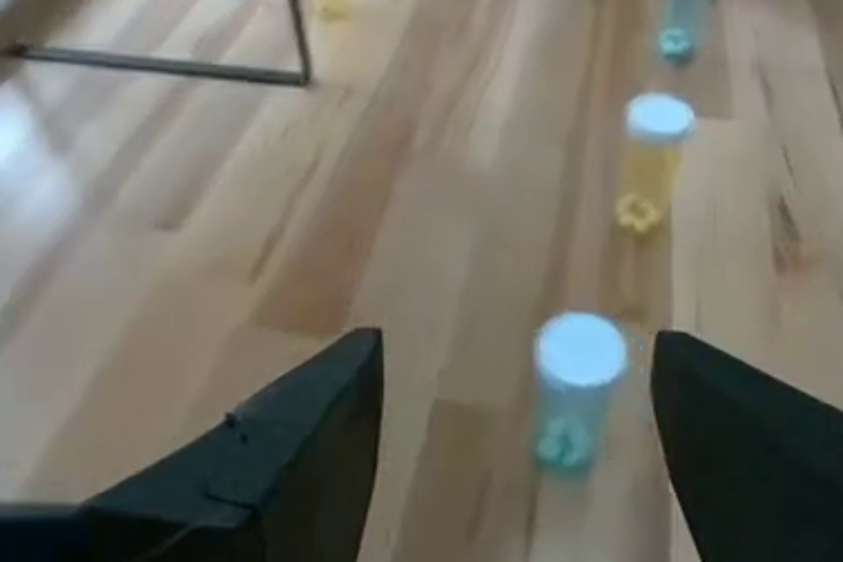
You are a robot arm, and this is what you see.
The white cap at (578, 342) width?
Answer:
2.6 cm
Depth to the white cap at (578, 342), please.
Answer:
21.7 cm
